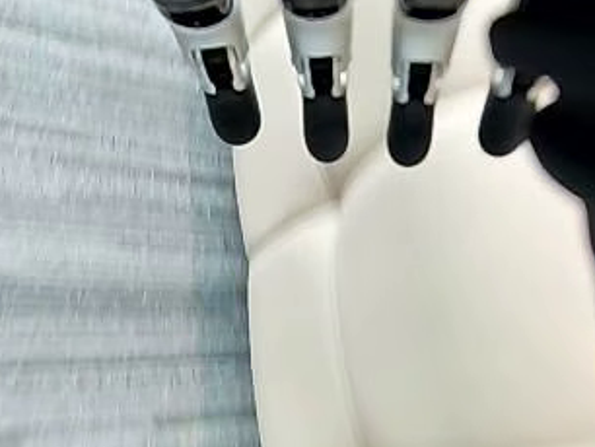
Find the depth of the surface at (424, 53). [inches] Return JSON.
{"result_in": 5.9}
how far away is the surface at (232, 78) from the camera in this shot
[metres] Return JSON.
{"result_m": 0.168}
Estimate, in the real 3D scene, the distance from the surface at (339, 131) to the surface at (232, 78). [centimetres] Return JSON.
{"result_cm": 5.3}
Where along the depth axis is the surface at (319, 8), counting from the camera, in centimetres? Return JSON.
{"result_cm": 14.4}
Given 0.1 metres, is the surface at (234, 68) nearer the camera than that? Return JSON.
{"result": false}
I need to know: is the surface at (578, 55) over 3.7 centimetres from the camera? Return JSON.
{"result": true}
